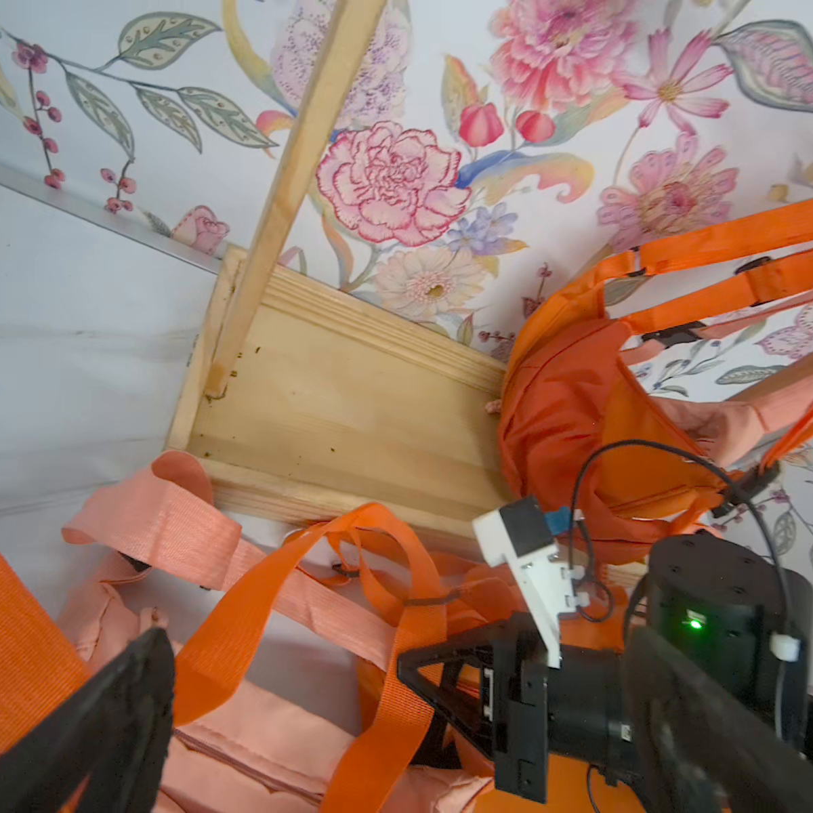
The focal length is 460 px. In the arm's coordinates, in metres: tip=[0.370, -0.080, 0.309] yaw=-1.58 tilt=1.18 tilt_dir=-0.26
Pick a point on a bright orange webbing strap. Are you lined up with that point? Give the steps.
Bright orange webbing strap: at (215, 658)
Spot straight below the gripper: (214, 715)
Error right in the image: about -0.004 m
Error up in the image: about 0.022 m
Image right, in the arm's axes = (cos(yaw), sin(yaw)) = (cos(-1.58), sin(-1.58)) = (-0.009, -1.000)
Image up, in the arm's axes = (-sin(yaw), cos(yaw)) = (1.000, -0.009)
Move = error right * image right + error up * image up = -0.004 * (-0.009, -1.000) + 0.022 * (1.000, -0.009) = (0.022, 0.004) m
Goal = tip + move = (0.370, -0.080) + (0.022, 0.004) = (0.392, -0.076) m
Distance to move = sqrt(0.022^2 + 0.004^2) = 0.022 m
Lined up (within 0.02 m)? 0.022 >= 0.02, so no
